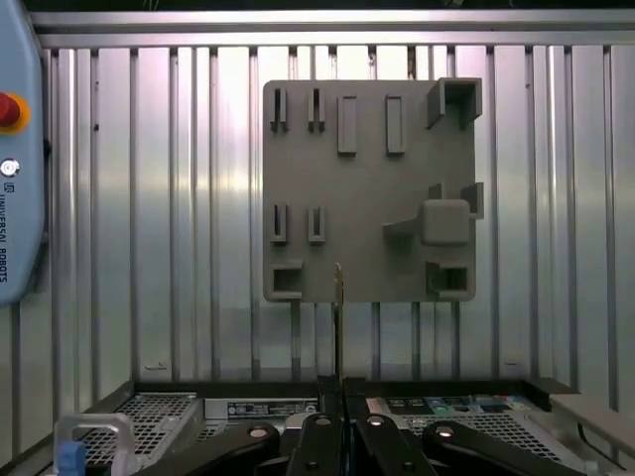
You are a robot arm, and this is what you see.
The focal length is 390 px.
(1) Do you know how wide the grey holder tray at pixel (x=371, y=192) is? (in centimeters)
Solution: about 20.1 centimeters
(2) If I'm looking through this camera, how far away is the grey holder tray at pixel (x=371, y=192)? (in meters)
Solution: about 0.382 meters
